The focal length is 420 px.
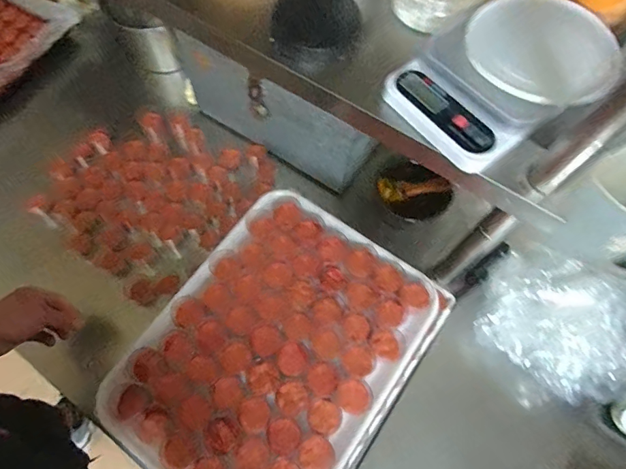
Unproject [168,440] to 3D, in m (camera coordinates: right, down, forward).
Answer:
(-0.182, 0.259, 0.521)

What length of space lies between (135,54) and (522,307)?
0.88 m

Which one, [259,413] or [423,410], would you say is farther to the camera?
[423,410]

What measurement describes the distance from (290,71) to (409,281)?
1.072 ft

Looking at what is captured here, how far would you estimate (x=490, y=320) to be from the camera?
665mm

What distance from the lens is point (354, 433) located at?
543mm

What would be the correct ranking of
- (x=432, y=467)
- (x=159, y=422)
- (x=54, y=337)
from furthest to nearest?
(x=432, y=467) > (x=54, y=337) > (x=159, y=422)

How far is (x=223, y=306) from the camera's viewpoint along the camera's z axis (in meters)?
0.59

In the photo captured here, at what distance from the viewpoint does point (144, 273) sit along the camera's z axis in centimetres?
71.5

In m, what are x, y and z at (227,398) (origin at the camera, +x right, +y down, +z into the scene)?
(-0.111, 0.213, 0.543)

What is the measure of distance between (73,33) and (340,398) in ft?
3.08

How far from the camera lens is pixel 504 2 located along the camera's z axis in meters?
0.50

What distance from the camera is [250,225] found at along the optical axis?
63.8cm

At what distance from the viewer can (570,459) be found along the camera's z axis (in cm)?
65.3

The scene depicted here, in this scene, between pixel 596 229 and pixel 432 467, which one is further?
pixel 432 467

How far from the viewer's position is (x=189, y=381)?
0.55m

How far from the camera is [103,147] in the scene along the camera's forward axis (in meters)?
0.81

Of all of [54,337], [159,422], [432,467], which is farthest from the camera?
[432,467]

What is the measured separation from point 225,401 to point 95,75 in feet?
2.77

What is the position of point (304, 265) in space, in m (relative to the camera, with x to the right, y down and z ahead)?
(-0.013, 0.046, 0.620)

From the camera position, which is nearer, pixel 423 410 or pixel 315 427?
pixel 315 427

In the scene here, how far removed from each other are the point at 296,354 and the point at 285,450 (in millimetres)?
117

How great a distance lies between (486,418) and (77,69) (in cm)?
110.4
